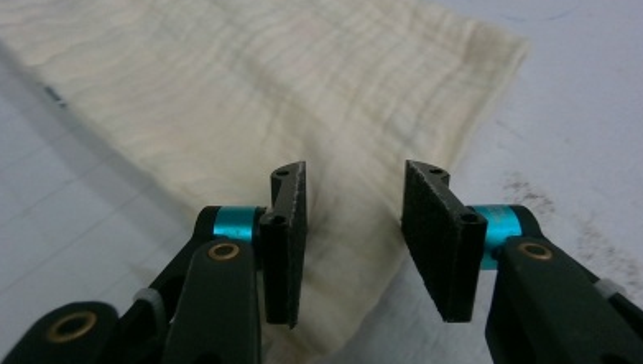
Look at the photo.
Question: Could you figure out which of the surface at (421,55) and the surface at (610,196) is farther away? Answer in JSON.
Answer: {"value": "surface at (421,55)"}

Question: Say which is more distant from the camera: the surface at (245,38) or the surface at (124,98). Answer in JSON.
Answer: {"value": "surface at (245,38)"}

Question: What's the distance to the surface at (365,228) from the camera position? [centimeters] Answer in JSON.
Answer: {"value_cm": 9.9}

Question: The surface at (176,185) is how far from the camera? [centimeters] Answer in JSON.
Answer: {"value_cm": 11.5}

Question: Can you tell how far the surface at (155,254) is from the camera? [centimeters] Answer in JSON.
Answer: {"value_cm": 10.6}

